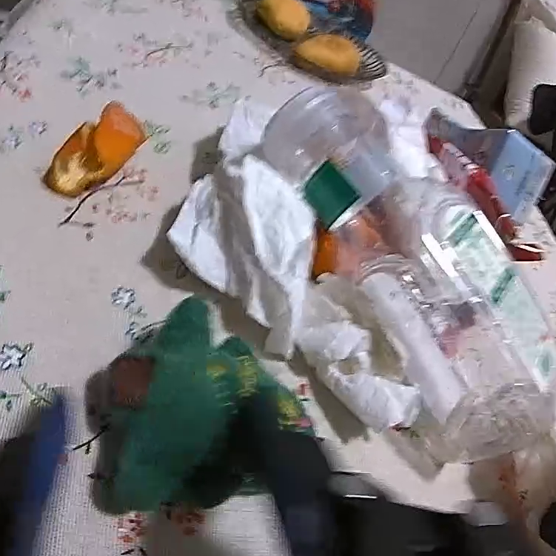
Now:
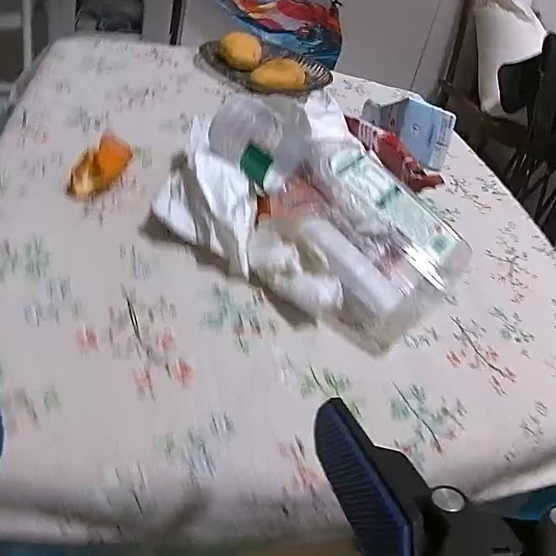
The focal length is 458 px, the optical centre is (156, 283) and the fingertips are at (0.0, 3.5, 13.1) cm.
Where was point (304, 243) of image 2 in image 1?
[380, 330]
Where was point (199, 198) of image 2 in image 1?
[241, 232]
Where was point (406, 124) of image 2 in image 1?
[499, 163]
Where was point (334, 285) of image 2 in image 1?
[408, 395]
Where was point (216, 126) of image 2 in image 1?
[277, 126]
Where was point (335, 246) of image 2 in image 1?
[423, 348]
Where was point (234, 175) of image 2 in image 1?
[296, 207]
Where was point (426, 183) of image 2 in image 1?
[524, 256]
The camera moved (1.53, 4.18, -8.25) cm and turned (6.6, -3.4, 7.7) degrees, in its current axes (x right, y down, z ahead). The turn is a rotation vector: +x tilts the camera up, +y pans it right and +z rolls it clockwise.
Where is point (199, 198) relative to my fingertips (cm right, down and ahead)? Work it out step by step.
Same point in image 1: (241, 232)
Lens distortion: small
Corrected for the turn = (241, 232) rotated by (-6.6, 3.4, -7.7) degrees = (265, 272)
Parallax in y = 272 − 198 = 74 px
Pixels from centre = 272 − 283 = -11 px
Depth = (focal length × move down − pixels from centre × move ahead) ÷ parallax = (458 × 4.18 − (-11) × (-8.25)) ÷ 74 = (1914.44 − 90.75) ÷ 74 = 1823.69 ÷ 74 = 24.6 cm
Right of the camera = (x − centre x) × depth ÷ focal length = (199 − 156) × 24.6 ÷ 458 = 2.3 cm
Down from the camera = (y − centre y) × depth ÷ focal length = (198 − 283) × 24.6 ÷ 458 = -4.6 cm
From the fingertips = (right, down, depth) − fingertips = (2.3, -4.6, 24.6) − (0.0, 3.5, 13.1) = (2.3, -8.1, 11.5) cm
Between the fingers? no
